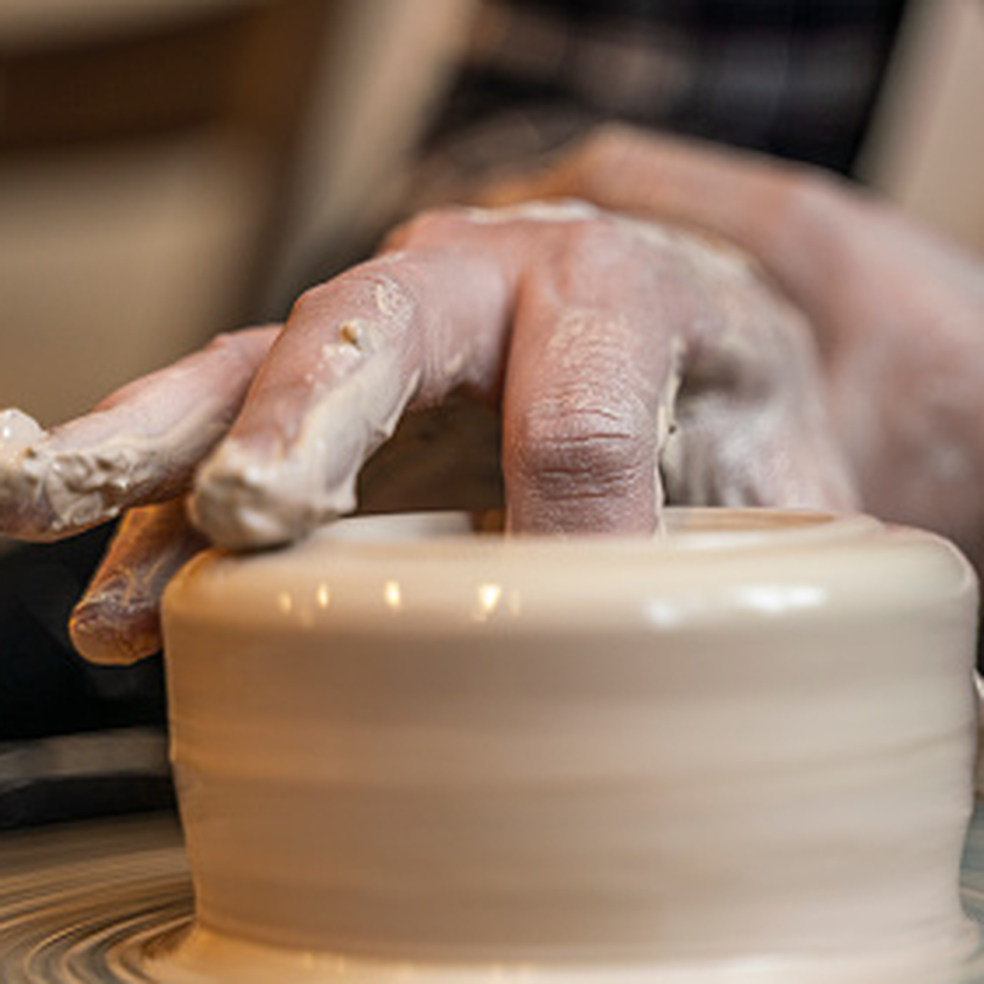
| the wet clay cylinder at <579, 744> depth | 15.1 in |
| the wet clay cylinder at <579, 744> span | 4.4 in |
